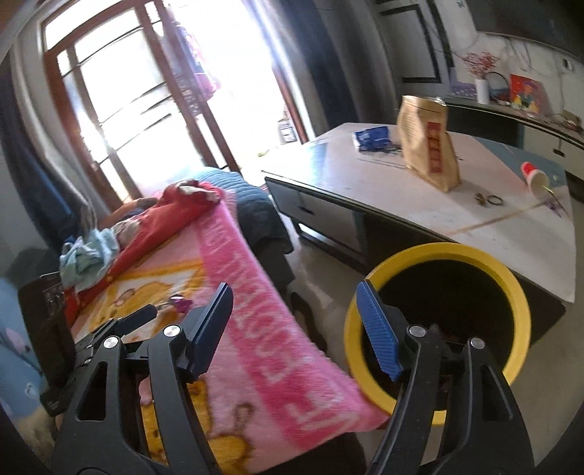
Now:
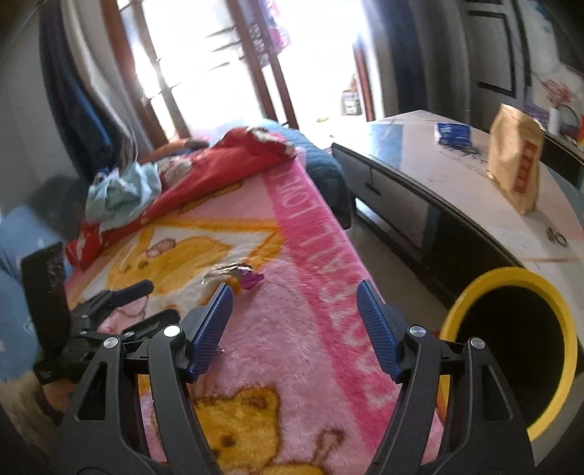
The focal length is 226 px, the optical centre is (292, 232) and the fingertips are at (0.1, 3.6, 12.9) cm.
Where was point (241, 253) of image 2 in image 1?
[178, 288]
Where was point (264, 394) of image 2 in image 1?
[197, 384]
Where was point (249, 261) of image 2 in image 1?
[184, 292]
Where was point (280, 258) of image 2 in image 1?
[203, 285]
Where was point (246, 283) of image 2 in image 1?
[181, 308]
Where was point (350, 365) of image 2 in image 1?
[250, 353]
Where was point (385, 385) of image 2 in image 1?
[277, 365]
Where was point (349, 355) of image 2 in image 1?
[250, 345]
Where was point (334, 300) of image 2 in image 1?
[239, 308]
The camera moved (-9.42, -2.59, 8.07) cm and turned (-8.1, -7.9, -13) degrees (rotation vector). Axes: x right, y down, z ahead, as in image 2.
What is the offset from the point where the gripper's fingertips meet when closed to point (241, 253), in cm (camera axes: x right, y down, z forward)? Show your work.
Match in image 1: (178, 288)
Lens distortion: too large to triangulate
Depth by eye ≈ 32.3 cm
Right of the camera = (x − centre x) × depth / focal length = (241 − 292) × 32.3 / 226 = -7.3 cm
Down from the camera = (y − centre y) × depth / focal length = (253 − 232) × 32.3 / 226 = 3.0 cm
From the fingertips = (right, down, depth) − fingertips = (-7.3, 3.0, 32.3) − (0.1, 3.6, 12.9) = (-7.4, -0.6, 19.4) cm
Between the fingers? no
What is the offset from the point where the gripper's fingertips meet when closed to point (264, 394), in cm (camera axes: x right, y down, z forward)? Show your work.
Match in image 1: (197, 384)
Lens distortion: noticeable, but triangulation still works here
Without the rotation = (197, 384) rotated by (8.1, 7.9, 13) degrees = (213, 317)
Parallax in y = 317 − 394 = -77 px
Pixels from centre = 317 − 232 = 85 px
Depth = (focal length × move down − pixels from centre × move ahead) / parallax = (226 × (-2.59) − 85 × 8.07) / (-77) = (-585.34 − 685.95) / (-77) = -1271.29 / (-77) = 16.5 cm
Right of the camera ≈ -2.5 cm
Down from the camera ≈ 14.7 cm
From the fingertips = (right, down, depth) − fingertips = (-2.5, 14.7, 16.5) − (0.1, 3.6, 12.9) = (-2.6, 11.1, 3.6) cm
Between the fingers? no
